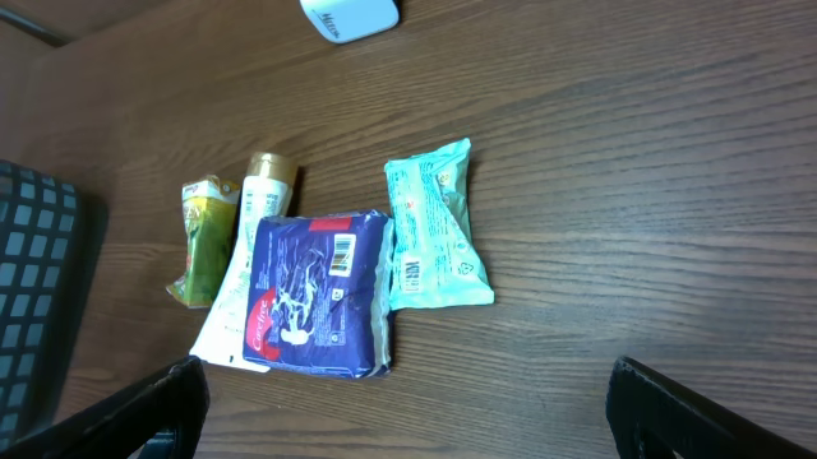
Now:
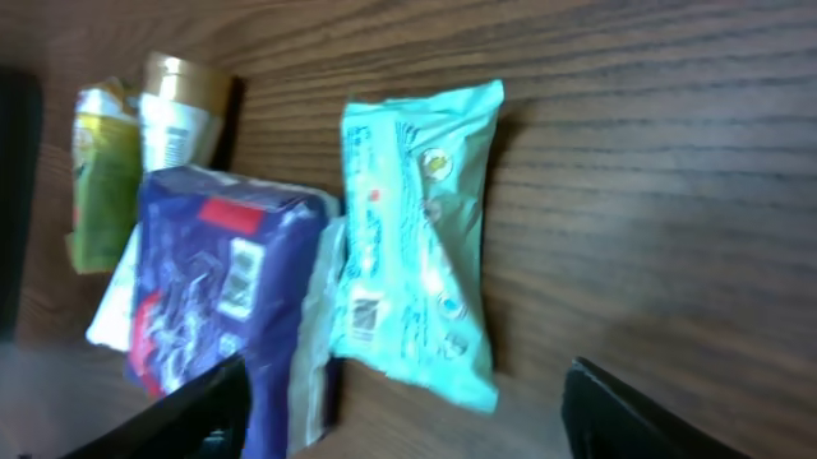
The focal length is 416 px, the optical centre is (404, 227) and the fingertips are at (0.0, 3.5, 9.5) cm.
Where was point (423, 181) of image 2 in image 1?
[439, 186]
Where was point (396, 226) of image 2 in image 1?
[424, 217]
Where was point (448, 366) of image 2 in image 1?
[465, 279]
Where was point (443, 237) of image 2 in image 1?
[452, 212]
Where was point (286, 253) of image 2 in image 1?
[368, 235]
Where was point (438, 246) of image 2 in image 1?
[451, 216]
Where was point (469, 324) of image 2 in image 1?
[472, 253]
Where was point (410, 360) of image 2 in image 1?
[443, 286]
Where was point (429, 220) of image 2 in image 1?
[444, 203]
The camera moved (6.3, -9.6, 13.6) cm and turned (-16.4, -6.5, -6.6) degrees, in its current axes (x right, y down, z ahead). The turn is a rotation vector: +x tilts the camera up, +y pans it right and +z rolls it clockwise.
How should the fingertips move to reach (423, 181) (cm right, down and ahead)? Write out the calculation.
Same point in image 1: (439, 186)
Lens distortion: small
Corrected for the turn = (439, 186) rotated by (16.4, 6.5, 6.6) degrees = (504, 65)
Shift in y = 65 - 181 = -116 px
Pixels from centre = 65 - 227 = -162 px
Depth = (focal length * move down - pixels from centre * move ahead) / shift = (416 * (-9.6) - (-162) * 13.6) / (-116) = (-3993.6 - (-2203.2)) / (-116) = -1790.4 / (-116) = 15.4 cm
Right of the camera = (x - centre x) * depth / focal length = (423 - 404) * 15.4 / 416 = 0.7 cm
Down from the camera = (y - centre y) * depth / focal length = (181 - 227) * 15.4 / 416 = -1.7 cm
Offset = (right, down, depth) - fingertips = (0.7, -1.7, 15.4) - (0.0, 3.5, 9.5) = (0.7, -5.2, 5.9) cm
Would closing now pinch that exact spot? no
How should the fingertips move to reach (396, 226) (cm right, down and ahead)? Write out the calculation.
Same point in image 1: (424, 217)
Lens distortion: small
Corrected for the turn = (424, 217) rotated by (16.4, 6.5, 6.6) degrees = (482, 98)
Shift in y = 98 - 226 = -128 px
Pixels from centre = 98 - 227 = -129 px
Depth = (focal length * move down - pixels from centre * move ahead) / shift = (416 * (-9.6) - (-129) * 13.6) / (-128) = (-3993.6 - (-1754.4)) / (-128) = -2239.2 / (-128) = 17.5 cm
Right of the camera = (x - centre x) * depth / focal length = (396 - 404) * 17.5 / 416 = -0.3 cm
Down from the camera = (y - centre y) * depth / focal length = (226 - 227) * 17.5 / 416 = 0.0 cm
Offset = (right, down, depth) - fingertips = (-0.3, 0.0, 17.5) - (0.0, 3.5, 9.5) = (-0.3, -3.5, 8.0) cm
Would closing now pinch that exact spot? no
